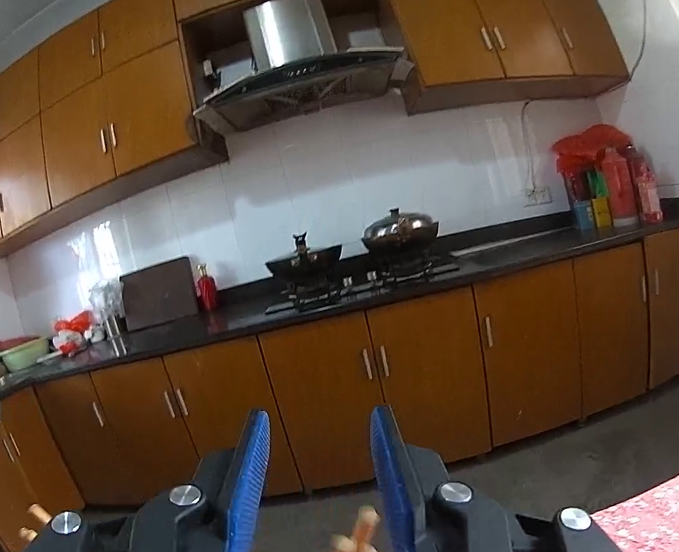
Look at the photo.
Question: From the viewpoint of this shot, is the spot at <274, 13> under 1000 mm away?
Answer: nope

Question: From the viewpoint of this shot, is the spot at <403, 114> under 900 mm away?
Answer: nope

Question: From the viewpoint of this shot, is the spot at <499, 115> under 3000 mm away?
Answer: yep

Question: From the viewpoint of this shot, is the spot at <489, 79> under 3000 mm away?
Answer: yep

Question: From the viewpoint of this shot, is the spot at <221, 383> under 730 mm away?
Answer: nope

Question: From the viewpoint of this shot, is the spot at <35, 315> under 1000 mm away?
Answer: nope

